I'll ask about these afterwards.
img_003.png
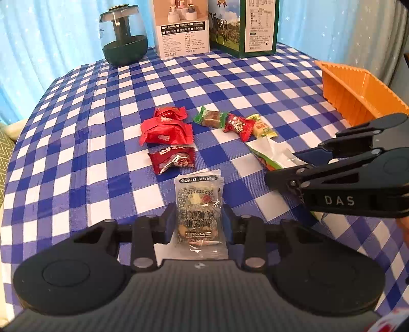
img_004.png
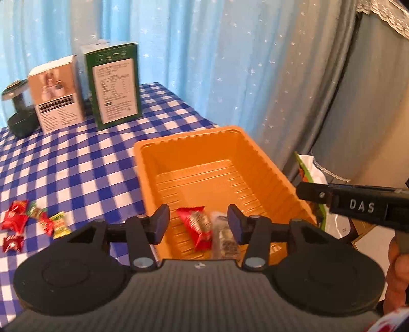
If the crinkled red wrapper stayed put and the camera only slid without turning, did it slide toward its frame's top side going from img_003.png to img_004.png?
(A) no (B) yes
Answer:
B
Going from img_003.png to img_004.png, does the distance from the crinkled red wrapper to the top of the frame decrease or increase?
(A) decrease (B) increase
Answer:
B
